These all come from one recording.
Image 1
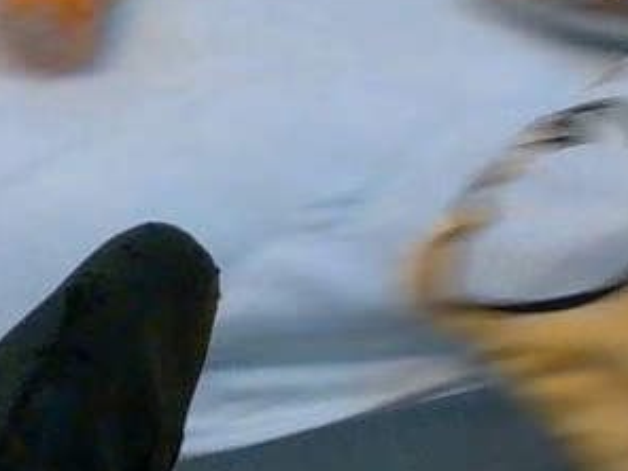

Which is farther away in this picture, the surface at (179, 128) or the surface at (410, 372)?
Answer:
the surface at (179, 128)
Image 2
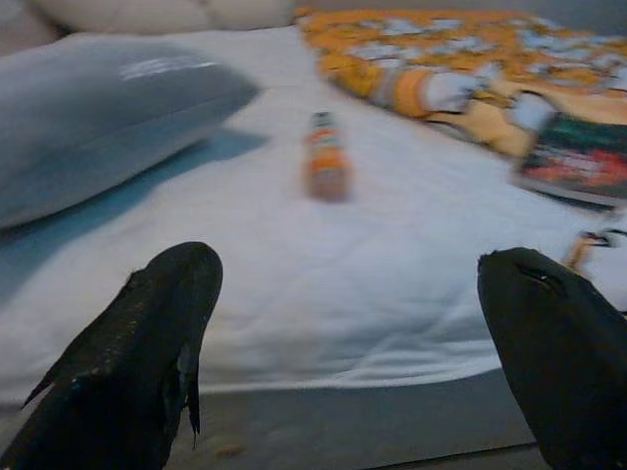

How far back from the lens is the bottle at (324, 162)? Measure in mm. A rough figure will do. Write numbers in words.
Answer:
four hundred eighty-nine millimetres
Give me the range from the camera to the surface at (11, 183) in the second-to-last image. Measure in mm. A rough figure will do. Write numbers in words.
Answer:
four hundred fifty-three millimetres
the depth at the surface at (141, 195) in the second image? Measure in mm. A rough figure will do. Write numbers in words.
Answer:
five hundred thirteen millimetres
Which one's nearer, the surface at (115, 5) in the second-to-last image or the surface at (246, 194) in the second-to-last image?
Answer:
the surface at (246, 194) in the second-to-last image
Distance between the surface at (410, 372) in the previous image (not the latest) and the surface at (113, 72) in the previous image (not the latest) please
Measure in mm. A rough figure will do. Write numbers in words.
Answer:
two hundred forty-four millimetres
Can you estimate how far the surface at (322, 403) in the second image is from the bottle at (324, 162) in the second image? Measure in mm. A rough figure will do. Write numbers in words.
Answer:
two hundred sixty-seven millimetres
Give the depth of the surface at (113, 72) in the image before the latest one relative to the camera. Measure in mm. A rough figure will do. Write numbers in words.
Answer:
four hundred ninety-eight millimetres
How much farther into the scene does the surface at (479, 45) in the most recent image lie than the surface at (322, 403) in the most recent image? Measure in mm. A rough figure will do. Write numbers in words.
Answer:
five hundred ninety-two millimetres
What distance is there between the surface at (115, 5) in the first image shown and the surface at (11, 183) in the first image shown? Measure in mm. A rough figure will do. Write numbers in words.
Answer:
one hundred forty-seven millimetres
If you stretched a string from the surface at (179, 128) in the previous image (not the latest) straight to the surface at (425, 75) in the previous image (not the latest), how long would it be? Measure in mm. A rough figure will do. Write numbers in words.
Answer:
one hundred twenty-seven millimetres
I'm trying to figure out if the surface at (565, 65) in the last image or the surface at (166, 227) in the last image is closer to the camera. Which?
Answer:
the surface at (166, 227) in the last image
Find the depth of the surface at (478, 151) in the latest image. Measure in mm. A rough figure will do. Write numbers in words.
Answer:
five hundred ninety-eight millimetres
